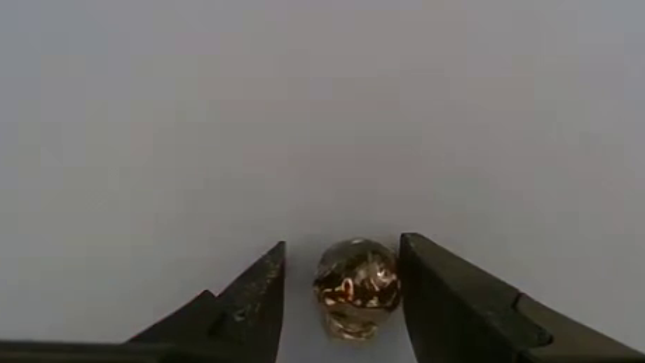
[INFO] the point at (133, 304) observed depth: 9.7 centimetres
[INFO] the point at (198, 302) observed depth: 6.9 centimetres
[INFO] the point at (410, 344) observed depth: 10.3 centimetres
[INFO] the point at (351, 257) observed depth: 9.1 centimetres
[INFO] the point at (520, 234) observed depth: 11.2 centimetres
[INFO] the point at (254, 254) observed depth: 10.3 centimetres
